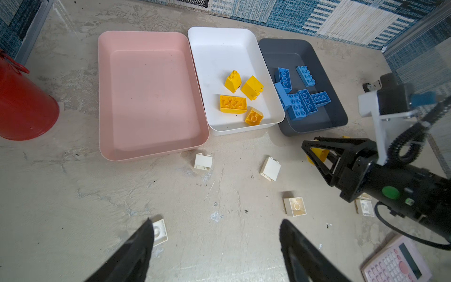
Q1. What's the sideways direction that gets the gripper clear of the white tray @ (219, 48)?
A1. left

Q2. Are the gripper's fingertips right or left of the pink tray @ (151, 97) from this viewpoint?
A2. right

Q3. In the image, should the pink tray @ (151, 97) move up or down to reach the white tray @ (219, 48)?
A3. up

